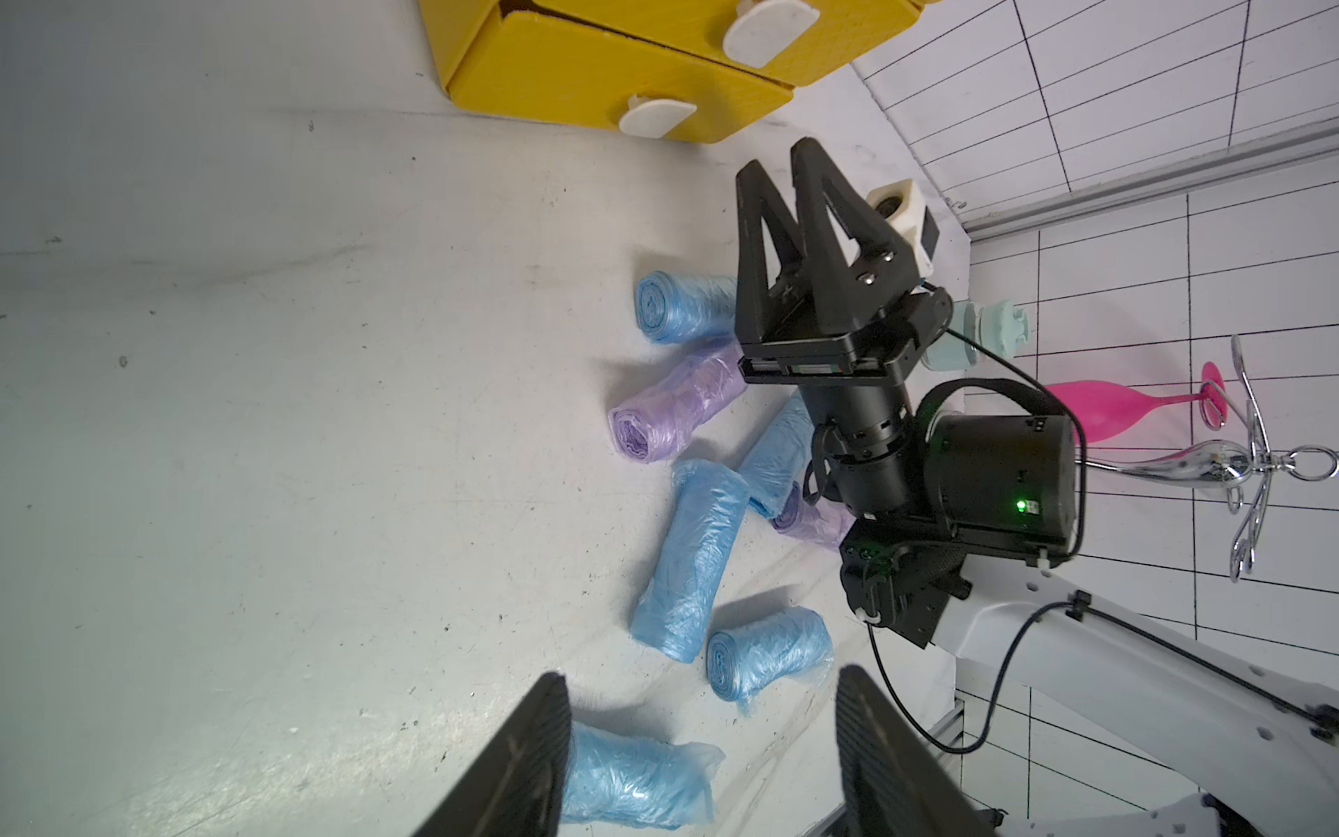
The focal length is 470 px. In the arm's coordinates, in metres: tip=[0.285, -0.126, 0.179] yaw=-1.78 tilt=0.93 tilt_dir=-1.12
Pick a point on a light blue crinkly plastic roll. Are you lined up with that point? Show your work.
Light blue crinkly plastic roll: at (760, 652)
Spot straight below the gripper: (421, 555)
Offset right in the image ≈ 0.203 m
Offset up in the image ≈ -0.090 m
Image right, in the arm's axes = (cos(yaw), sin(yaw)) = (cos(-1.78), sin(-1.78)) = (-0.208, -0.978)
Image up, in the arm's axes = (-sin(yaw), cos(yaw)) = (0.978, -0.208)
Move = offset right × image right + offset up × image up = 0.203 × (-0.208, -0.978) + (-0.090) × (0.978, -0.208) = (-0.130, -0.180) m
Goal = tip + move = (0.285, -0.126) + (-0.130, -0.180) = (0.155, -0.306) m
Distance to move = √((-0.130)² + (-0.180)²) = 0.222 m
Lined up (within 0.02 m)? 0.222 ≥ 0.02, so no
